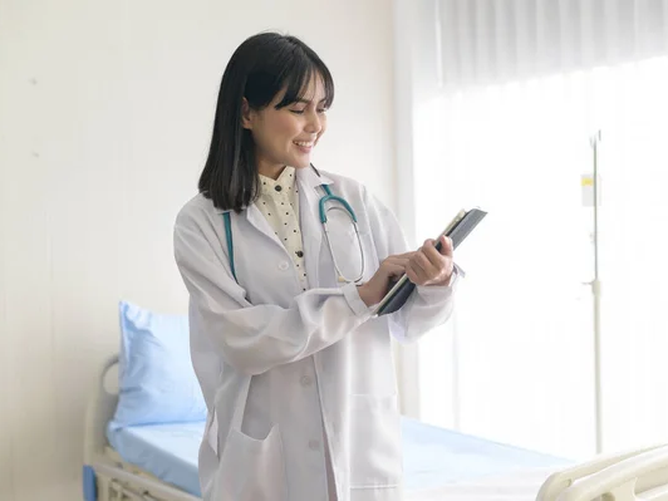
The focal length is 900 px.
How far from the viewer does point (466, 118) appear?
3.66 meters

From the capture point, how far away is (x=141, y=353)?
9.61 feet

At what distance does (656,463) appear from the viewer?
1301mm

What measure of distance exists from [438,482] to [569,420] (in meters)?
1.18

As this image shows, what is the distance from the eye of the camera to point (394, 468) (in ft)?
4.97

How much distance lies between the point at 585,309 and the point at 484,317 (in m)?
0.50

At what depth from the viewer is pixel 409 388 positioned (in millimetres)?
3876

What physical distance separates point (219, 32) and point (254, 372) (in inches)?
86.2

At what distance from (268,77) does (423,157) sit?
235 cm

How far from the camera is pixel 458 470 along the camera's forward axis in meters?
2.38

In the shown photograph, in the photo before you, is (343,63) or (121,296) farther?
(343,63)

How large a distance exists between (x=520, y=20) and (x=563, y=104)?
38 centimetres

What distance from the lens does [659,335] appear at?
9.64 feet

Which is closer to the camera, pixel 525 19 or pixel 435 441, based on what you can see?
pixel 435 441

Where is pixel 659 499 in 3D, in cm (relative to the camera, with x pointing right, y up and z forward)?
(46, -35, 128)

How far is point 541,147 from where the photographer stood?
3.36 meters

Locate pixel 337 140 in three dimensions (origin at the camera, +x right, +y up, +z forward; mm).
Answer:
(13, 453, 3703)

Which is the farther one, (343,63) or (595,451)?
(343,63)

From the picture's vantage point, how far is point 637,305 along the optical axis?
2995mm

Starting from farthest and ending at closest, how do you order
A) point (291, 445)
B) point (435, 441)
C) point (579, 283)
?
1. point (579, 283)
2. point (435, 441)
3. point (291, 445)

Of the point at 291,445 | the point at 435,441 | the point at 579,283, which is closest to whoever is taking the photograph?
the point at 291,445

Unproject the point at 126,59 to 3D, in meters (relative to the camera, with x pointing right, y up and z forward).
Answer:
(-0.73, 0.67, 3.17)

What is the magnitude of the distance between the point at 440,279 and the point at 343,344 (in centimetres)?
22
